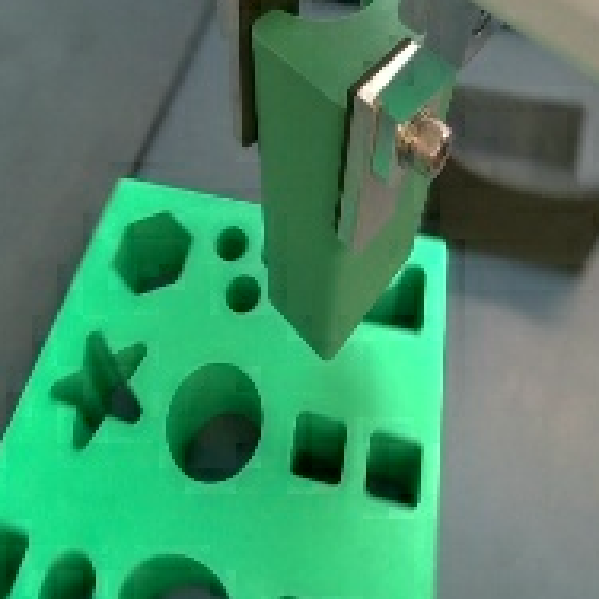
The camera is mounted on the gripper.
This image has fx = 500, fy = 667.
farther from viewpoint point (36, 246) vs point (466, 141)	point (466, 141)
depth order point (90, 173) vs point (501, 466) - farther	point (90, 173)
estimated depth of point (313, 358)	28.5 cm
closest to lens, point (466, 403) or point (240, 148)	point (466, 403)
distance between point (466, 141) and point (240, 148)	19.1 cm
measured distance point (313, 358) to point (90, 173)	21.9 cm
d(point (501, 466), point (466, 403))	3.5 cm
